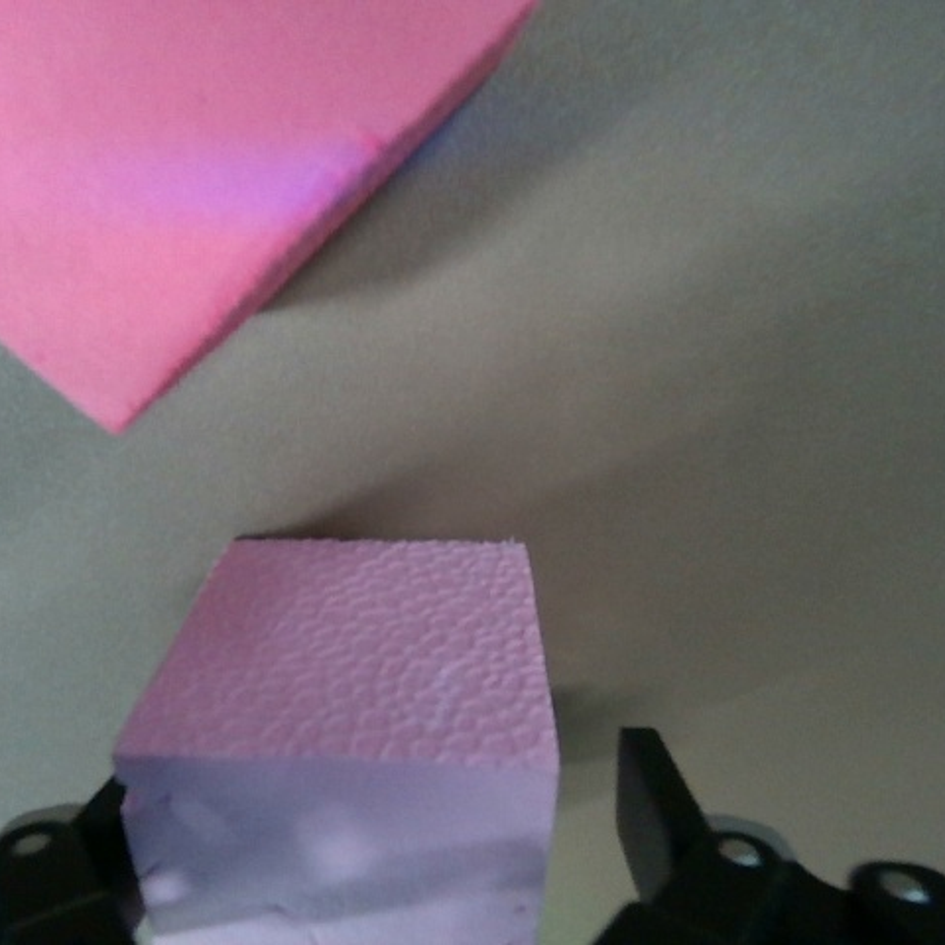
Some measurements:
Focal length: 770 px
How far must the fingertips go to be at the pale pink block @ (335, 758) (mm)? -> roughly 70 mm
